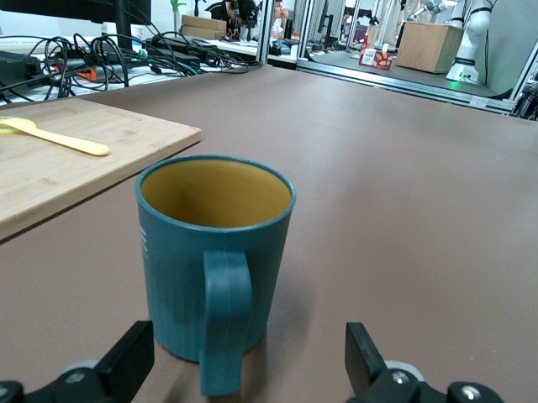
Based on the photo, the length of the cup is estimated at 0.119 metres.
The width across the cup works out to 0.071 metres.
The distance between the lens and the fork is 0.370 metres.
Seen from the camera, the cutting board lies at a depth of 0.332 metres.
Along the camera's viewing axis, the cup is 0.130 metres out.
